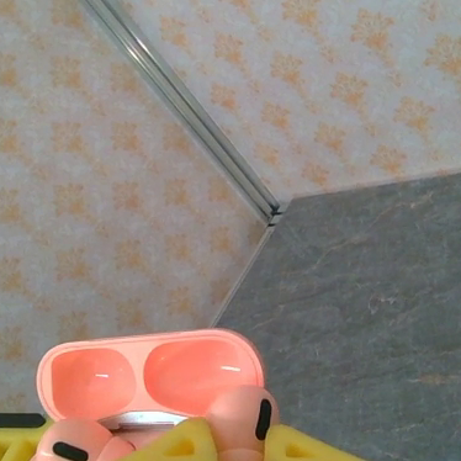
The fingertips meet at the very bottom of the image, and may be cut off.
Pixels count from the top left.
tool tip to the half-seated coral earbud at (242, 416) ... 0.8 centimeters
